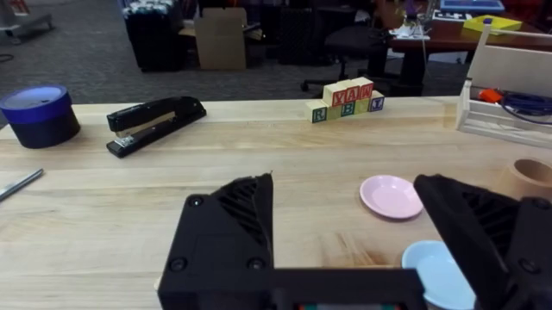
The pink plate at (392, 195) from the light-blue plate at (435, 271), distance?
11.3 cm
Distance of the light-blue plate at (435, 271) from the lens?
32.4 cm
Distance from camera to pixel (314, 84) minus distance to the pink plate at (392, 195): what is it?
235.5 cm
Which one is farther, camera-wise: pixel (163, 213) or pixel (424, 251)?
pixel (163, 213)
